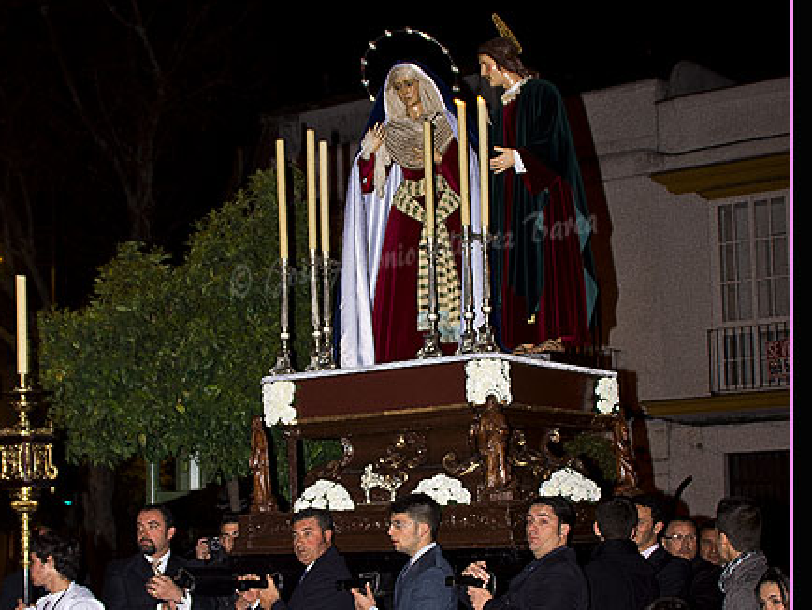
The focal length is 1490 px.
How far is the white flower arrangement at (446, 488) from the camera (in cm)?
741.8
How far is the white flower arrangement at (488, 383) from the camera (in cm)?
723.8
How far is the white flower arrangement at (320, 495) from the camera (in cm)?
800.8
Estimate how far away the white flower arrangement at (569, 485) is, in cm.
785.2
